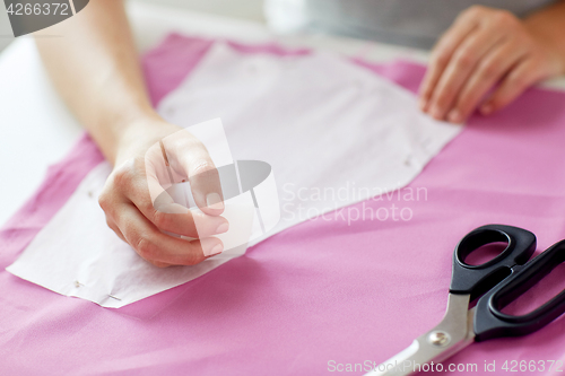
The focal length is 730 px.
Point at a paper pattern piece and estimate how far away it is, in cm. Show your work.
Position in the image: (269, 128)
Edges: (15, 273), (405, 90)
Span in the image = √((405 - 15)² + (273 - 90)²) = 431 px
True span ≈ 36.8 cm
Depth = focal length · true span / span in the image = 730 · 36.8 / 431 = 62.3 cm
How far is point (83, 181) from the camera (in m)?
0.59
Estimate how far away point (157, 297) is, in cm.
49.7
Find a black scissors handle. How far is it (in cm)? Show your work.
Position in the image: (493, 267)
Edges: (450, 287), (529, 232)
Span in the image = √((529 - 450)² + (287 - 232)²) = 96 px
True span ≈ 6.5 cm
Depth = focal length · true span / span in the image = 730 · 6.5 / 96 = 49.4 cm
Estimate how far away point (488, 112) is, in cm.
65.8
